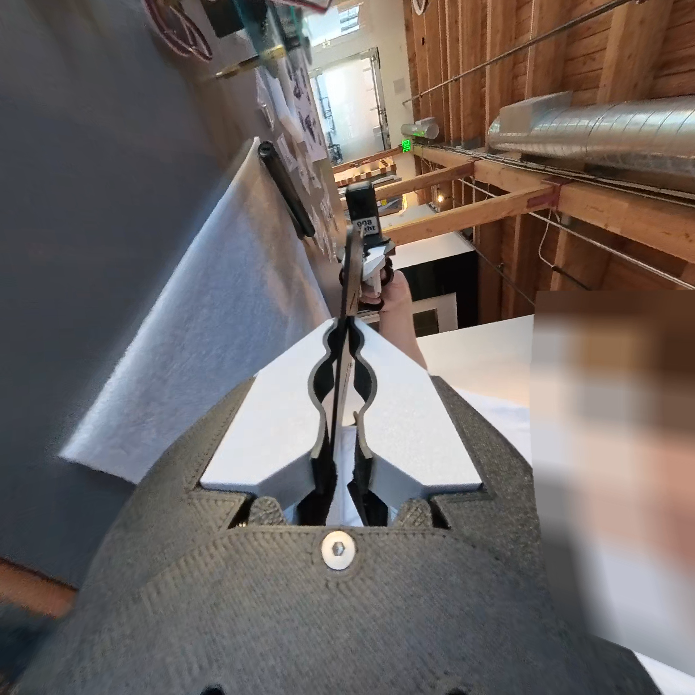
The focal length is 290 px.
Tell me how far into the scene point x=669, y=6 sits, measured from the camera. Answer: about 1990 mm
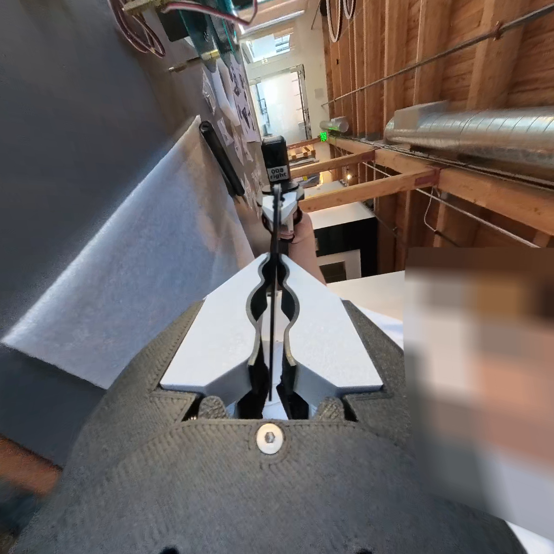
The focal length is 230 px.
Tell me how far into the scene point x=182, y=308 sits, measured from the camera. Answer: about 181 mm
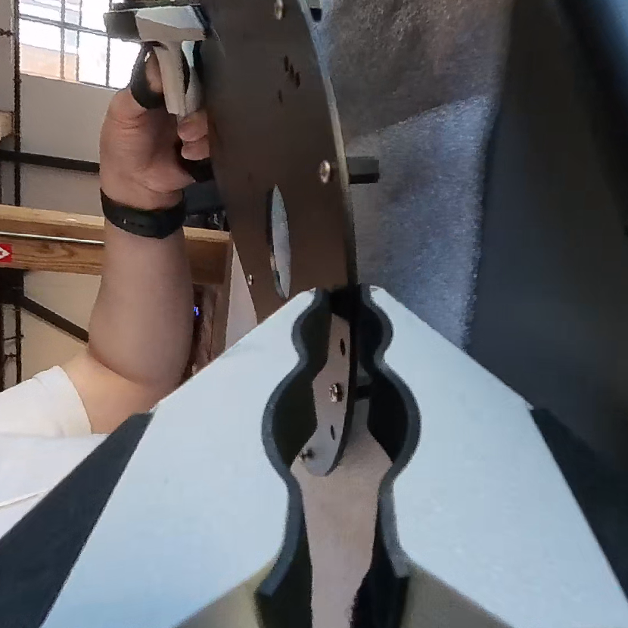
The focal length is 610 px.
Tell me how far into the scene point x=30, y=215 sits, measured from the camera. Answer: about 3339 mm
